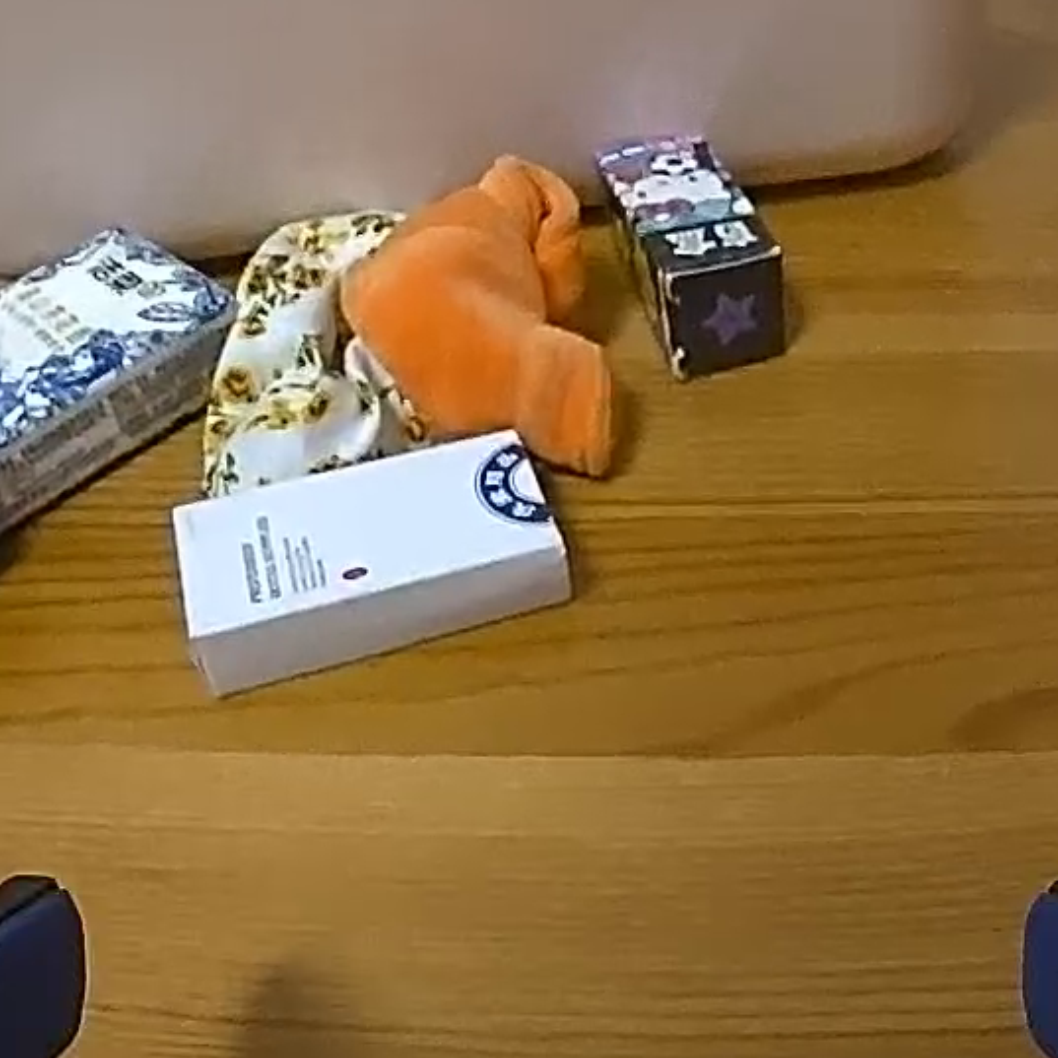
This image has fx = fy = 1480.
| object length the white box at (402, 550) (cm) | 5.7 |
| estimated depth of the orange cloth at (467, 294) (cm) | 24.3 |
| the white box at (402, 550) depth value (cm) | 22.0 |
